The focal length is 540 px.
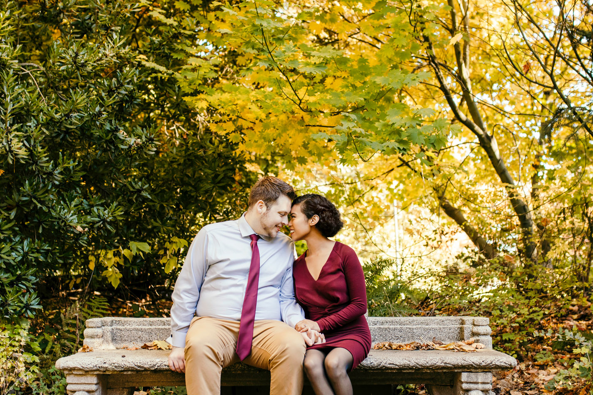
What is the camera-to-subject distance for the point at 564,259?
6037 mm

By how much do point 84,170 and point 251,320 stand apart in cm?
215

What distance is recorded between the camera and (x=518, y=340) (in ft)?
16.5

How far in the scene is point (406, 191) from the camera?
300 inches

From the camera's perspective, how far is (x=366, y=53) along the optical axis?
6195 mm

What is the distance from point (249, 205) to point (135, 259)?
1.95m

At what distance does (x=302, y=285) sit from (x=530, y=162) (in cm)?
491

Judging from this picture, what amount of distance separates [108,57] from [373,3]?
7.65ft

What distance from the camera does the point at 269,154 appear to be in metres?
5.23

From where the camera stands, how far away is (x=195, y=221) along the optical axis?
5.64m

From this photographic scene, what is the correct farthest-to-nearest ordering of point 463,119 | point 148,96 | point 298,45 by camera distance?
point 463,119
point 148,96
point 298,45

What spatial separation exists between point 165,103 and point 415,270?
128 inches

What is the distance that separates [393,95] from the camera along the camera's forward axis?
4.74 meters

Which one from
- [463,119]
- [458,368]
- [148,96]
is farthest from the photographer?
[463,119]

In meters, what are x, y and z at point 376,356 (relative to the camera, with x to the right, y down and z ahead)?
(0.52, 1.02, 3.43)

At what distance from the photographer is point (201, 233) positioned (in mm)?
3443

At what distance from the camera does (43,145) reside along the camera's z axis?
418cm

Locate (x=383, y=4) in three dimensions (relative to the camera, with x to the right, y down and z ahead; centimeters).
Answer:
(75, -166, 474)

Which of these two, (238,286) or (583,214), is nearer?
(238,286)

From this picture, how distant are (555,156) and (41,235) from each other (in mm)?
4797

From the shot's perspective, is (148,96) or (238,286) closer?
(238,286)

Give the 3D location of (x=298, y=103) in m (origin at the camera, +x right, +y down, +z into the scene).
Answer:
(0.01, -0.74, 4.29)

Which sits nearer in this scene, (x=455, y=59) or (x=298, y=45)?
(x=298, y=45)
